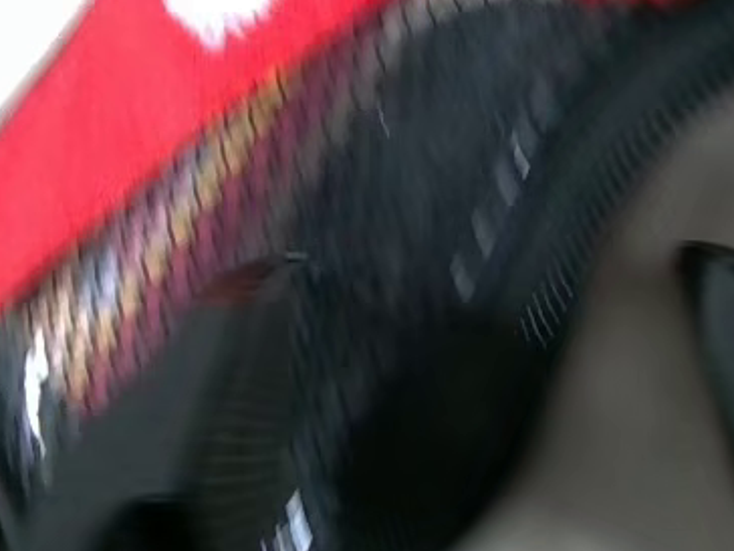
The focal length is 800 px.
What margin of depth does pixel (563, 202) have over pixel (140, 396), in cm?
=> about 2.2 cm
Tell me the distance between pixel (51, 372) and pixel (388, 521). Measure in cm.
=> about 6.3 cm
Pixel (160, 471) and pixel (422, 241): which is further from the camera?
=> pixel (422, 241)
dist pixel (509, 493) to pixel (140, 396), in cm?
=> about 5.2 cm
Which of these is closer to the viewer: pixel (509, 493) or pixel (51, 372)?
=> pixel (509, 493)
Quick one: depth of pixel (388, 521), in cm?
=> about 10.3 cm
